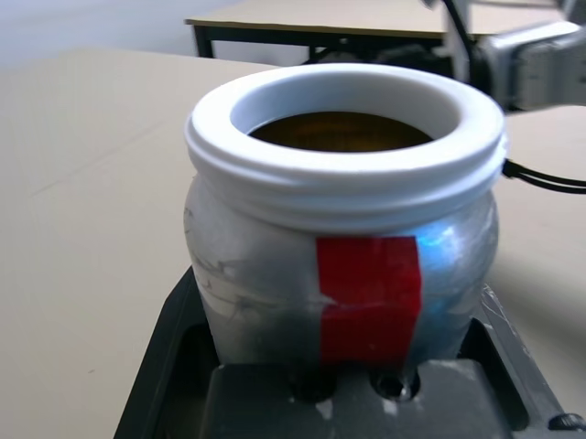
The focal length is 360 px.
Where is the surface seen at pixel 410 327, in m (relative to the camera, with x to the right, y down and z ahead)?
(0.020, 0.018, 0.062)

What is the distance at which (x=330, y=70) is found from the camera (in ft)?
0.285

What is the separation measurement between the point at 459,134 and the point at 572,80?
23.9 centimetres

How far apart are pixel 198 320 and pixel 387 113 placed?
6.7cm

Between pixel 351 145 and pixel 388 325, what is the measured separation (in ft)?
0.169

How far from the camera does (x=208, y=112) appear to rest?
7.0 cm

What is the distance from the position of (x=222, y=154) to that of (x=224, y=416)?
0.135 feet

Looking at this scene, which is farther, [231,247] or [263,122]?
[263,122]

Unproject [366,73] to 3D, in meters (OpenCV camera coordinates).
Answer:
(0.017, -0.035, 0.085)

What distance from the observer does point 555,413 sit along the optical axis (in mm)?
62

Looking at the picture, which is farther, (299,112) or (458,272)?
(299,112)

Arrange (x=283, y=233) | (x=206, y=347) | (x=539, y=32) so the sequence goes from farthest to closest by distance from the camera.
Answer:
(x=539, y=32) > (x=206, y=347) > (x=283, y=233)

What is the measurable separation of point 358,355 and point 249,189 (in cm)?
3.4

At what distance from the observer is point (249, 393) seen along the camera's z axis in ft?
0.188

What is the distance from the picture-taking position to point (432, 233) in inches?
2.38

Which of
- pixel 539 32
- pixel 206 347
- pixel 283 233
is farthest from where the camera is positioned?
pixel 539 32

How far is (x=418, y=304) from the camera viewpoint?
0.198 feet

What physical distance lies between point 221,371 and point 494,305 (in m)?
0.064

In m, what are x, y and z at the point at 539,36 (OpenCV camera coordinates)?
(0.156, -0.120, 0.231)

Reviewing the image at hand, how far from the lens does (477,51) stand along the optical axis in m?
0.242

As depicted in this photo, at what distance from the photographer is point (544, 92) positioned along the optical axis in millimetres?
238

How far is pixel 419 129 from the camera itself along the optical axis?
0.276 feet
